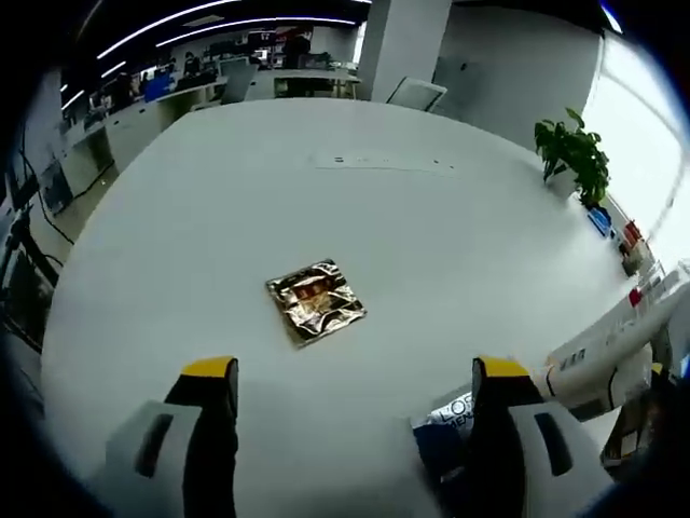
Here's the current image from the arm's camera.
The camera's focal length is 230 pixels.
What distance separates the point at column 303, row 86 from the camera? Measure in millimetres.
approximately 2303 mm
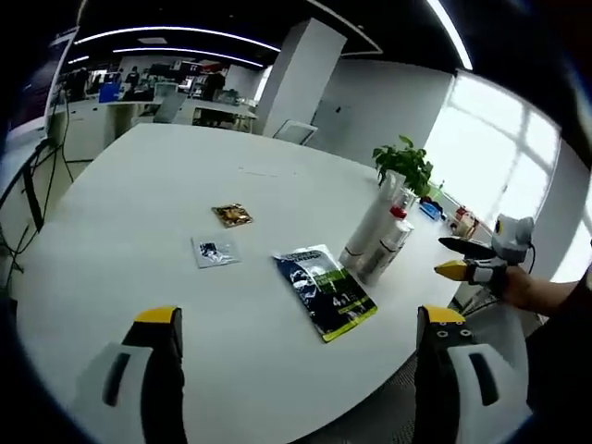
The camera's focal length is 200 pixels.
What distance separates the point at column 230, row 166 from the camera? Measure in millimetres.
approximately 545 mm
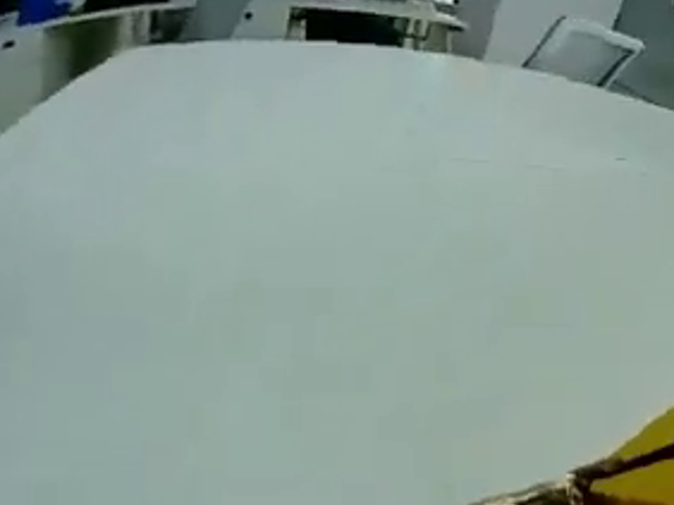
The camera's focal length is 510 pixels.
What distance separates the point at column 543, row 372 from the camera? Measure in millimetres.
approximately 193 mm
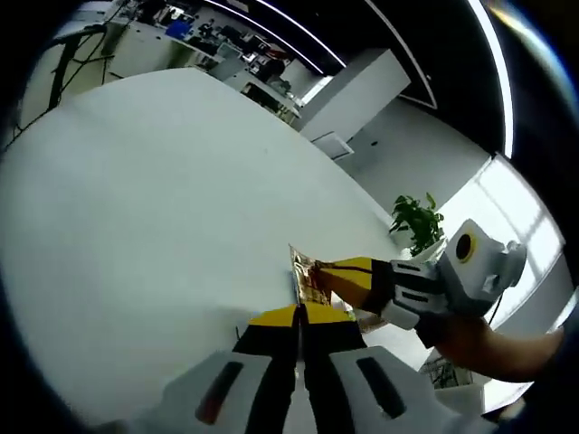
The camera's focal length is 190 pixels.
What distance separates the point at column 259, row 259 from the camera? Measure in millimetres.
approximately 221 mm
